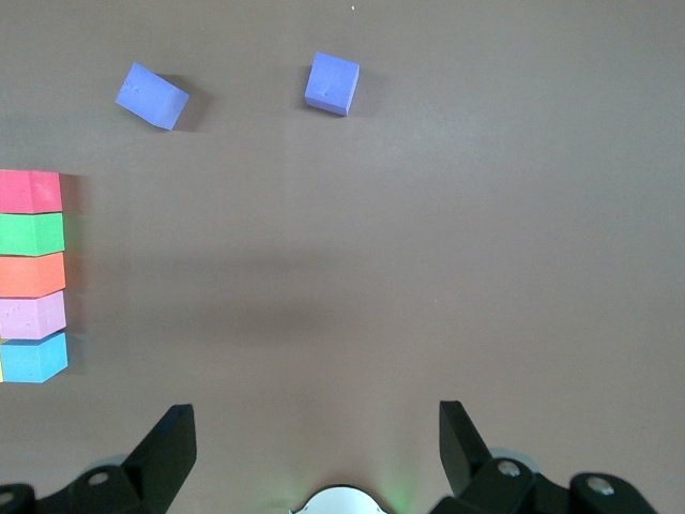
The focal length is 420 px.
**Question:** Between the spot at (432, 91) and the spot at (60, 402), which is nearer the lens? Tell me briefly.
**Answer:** Going with the spot at (432, 91).

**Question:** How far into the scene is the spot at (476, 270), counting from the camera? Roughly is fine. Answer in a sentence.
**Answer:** That's 0.65 m.

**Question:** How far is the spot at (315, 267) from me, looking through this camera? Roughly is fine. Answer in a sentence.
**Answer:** That's 0.65 m.

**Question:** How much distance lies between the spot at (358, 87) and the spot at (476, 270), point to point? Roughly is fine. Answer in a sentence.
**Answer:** I get 0.33 m.

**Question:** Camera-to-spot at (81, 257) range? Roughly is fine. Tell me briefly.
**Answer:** Approximately 0.66 m.

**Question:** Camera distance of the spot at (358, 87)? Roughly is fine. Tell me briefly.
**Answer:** 0.61 m from the camera.

